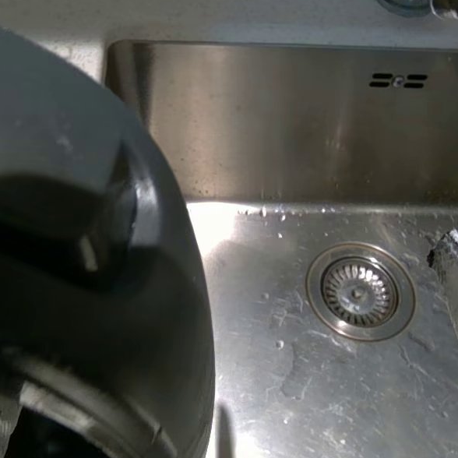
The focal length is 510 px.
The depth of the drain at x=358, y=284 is 0.542 m.
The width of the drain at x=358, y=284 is 0.113 m.
